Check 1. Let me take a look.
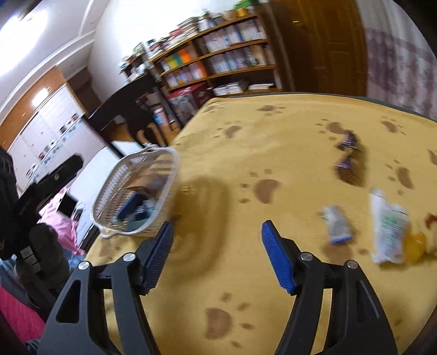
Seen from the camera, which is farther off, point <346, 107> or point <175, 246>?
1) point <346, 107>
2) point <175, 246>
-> 1)
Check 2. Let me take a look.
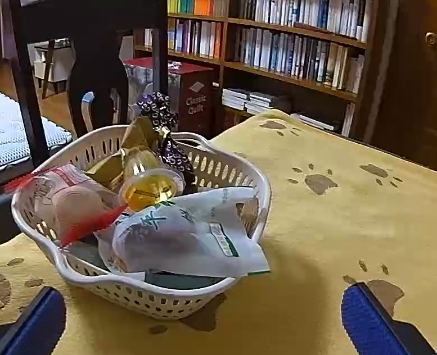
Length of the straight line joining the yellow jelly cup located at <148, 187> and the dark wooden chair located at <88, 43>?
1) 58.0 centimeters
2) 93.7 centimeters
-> 1)
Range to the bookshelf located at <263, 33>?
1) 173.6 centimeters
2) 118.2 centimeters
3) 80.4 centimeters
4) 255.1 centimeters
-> 1)
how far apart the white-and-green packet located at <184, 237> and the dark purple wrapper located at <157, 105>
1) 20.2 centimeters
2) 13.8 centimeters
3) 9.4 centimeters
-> 2)
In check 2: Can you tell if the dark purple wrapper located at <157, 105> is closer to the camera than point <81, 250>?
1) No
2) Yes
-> 1)
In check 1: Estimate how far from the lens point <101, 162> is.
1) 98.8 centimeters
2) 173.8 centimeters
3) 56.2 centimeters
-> 2)
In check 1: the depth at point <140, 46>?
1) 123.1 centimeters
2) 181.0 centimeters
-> 2)
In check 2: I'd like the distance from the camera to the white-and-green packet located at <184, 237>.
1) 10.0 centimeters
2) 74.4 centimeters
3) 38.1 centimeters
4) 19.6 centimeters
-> 4)
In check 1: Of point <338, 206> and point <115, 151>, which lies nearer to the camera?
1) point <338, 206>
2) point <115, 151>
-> 1)
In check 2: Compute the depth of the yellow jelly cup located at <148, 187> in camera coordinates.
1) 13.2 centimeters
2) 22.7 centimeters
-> 2)
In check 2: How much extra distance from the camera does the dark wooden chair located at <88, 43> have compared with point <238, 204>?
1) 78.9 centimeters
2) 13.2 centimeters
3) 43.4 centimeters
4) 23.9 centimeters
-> 3)
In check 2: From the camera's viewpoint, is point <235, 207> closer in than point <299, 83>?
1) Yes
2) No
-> 1)
